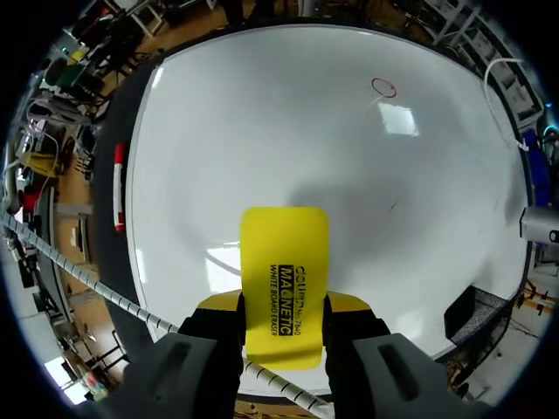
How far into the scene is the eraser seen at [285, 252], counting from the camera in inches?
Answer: Approximately 3.6 in.
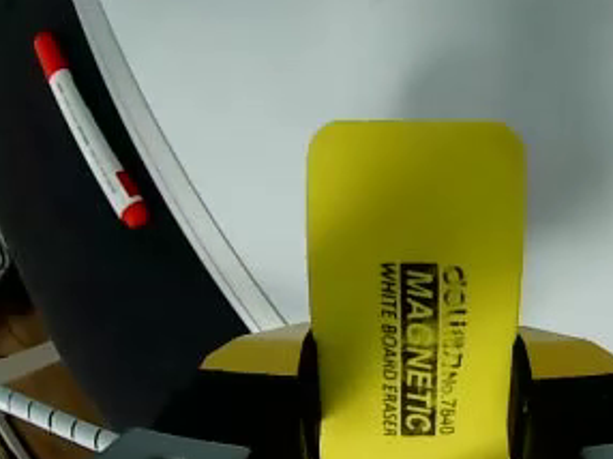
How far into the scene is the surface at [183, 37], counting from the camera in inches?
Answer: Approximately 8.1 in.
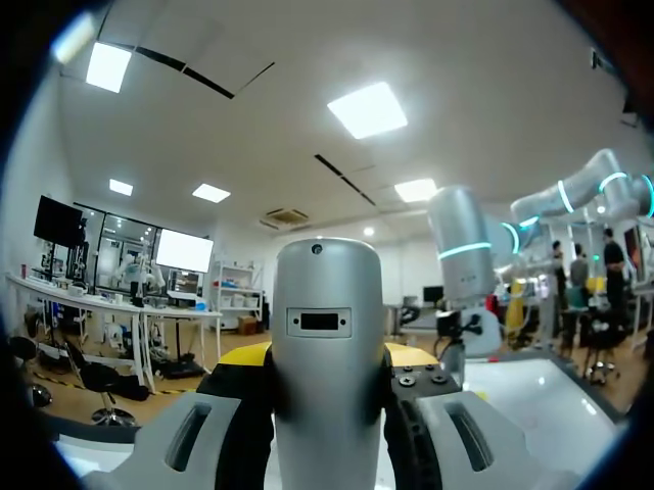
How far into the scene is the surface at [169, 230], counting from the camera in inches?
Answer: Approximately 66.6 in.
